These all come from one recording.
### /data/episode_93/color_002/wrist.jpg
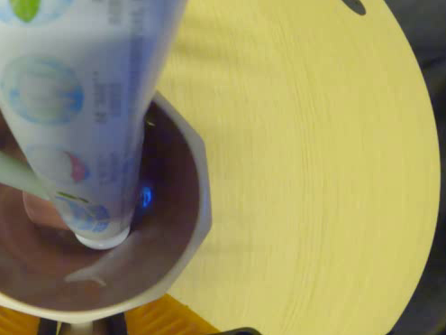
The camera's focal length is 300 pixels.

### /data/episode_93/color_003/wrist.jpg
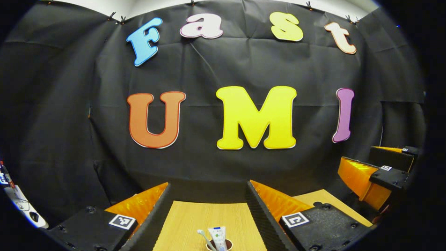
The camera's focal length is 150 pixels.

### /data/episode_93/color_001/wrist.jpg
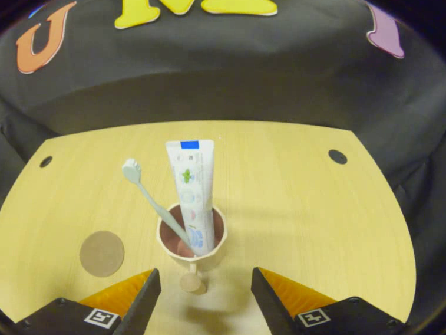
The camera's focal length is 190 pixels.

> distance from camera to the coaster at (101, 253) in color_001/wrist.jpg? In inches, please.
Measured from the camera, the coaster at (101, 253) in color_001/wrist.jpg is 9.4 in away.
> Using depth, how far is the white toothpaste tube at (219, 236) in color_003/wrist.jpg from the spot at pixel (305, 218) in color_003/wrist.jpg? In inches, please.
The segment joining the white toothpaste tube at (219, 236) in color_003/wrist.jpg and the spot at pixel (305, 218) in color_003/wrist.jpg has a length of 20.3 in.
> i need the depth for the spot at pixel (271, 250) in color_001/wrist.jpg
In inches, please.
Looking through the camera, the spot at pixel (271, 250) in color_001/wrist.jpg is about 10.4 in away.
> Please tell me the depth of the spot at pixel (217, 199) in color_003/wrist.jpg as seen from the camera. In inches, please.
The spot at pixel (217, 199) in color_003/wrist.jpg sits 24.3 in from the camera.
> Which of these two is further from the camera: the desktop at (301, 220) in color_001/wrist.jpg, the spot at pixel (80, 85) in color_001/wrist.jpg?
Comparing the desktop at (301, 220) in color_001/wrist.jpg with the spot at pixel (80, 85) in color_001/wrist.jpg, the object at greater depth is the spot at pixel (80, 85) in color_001/wrist.jpg.
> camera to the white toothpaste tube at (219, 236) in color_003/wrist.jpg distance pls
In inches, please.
Seen from the camera, the white toothpaste tube at (219, 236) in color_003/wrist.jpg lies at a depth of 15.7 in.
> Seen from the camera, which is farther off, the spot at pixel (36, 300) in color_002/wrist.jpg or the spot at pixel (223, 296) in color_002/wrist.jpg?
Comparing the spot at pixel (223, 296) in color_002/wrist.jpg and the spot at pixel (36, 300) in color_002/wrist.jpg, the more distant object is the spot at pixel (223, 296) in color_002/wrist.jpg.
